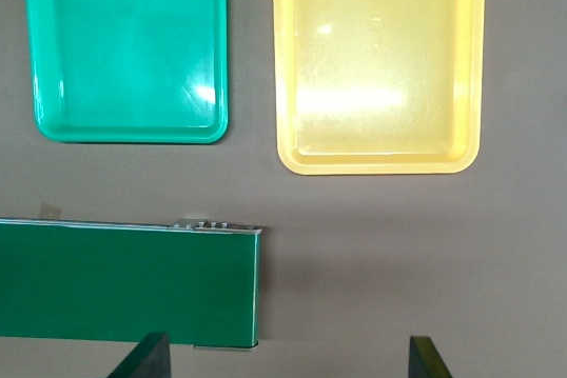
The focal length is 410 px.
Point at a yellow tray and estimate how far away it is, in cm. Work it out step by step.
Position in the image: (378, 54)
Opposite edges: (275, 59), (482, 59)
Size in pixels = 482 - 275 = 207 px
Physical size ~ 26.6 cm
Depth = focal length * physical size / size in pixels = 410 * 26.6 / 207 = 52.7 cm
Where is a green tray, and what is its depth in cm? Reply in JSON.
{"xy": [128, 43], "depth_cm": 53.9}
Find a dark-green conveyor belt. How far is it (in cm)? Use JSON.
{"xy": [106, 280], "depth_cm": 51.0}
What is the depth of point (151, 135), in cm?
53.9
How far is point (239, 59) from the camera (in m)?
0.54
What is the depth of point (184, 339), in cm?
52.0
